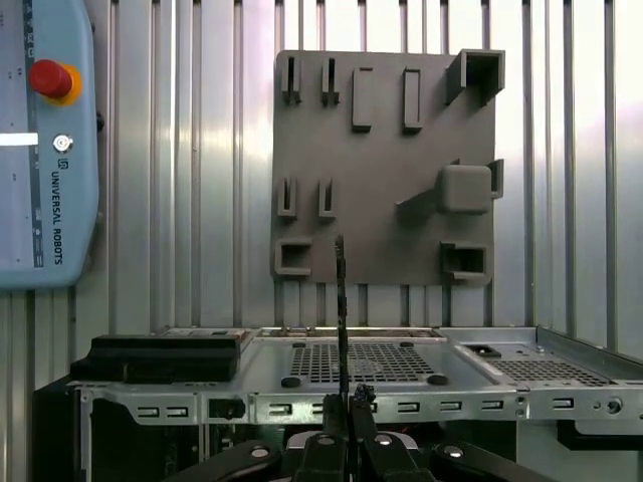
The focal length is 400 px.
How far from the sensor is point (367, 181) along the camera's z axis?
0.370 metres

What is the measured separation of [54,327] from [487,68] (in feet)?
1.515

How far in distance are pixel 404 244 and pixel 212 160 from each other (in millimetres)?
197

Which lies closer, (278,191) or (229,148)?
(278,191)

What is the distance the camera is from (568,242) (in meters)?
0.377

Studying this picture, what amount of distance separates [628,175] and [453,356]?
0.271 metres

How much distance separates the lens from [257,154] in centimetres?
37.5

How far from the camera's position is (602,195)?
14.87 inches

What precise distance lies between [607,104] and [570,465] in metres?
0.333

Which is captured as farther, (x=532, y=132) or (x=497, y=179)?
(x=532, y=132)

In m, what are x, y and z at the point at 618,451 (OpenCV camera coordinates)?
(0.167, 0.115, 0.220)

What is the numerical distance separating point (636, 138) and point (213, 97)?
40.7 cm

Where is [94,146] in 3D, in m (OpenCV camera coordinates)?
(-0.193, -0.086, 0.338)

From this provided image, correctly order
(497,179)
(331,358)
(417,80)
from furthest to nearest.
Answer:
(417,80)
(497,179)
(331,358)

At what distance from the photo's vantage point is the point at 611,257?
377 millimetres

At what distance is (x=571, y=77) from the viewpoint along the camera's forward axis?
0.379m

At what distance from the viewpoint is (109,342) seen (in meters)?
0.241

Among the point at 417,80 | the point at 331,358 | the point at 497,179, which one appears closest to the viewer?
the point at 331,358

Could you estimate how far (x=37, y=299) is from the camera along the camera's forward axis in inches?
14.56

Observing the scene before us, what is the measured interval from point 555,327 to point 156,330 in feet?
1.239

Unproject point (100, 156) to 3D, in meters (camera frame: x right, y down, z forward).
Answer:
(-0.206, -0.085, 0.371)

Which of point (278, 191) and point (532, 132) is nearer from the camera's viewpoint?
point (278, 191)

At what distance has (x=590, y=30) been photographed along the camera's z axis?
14.95 inches
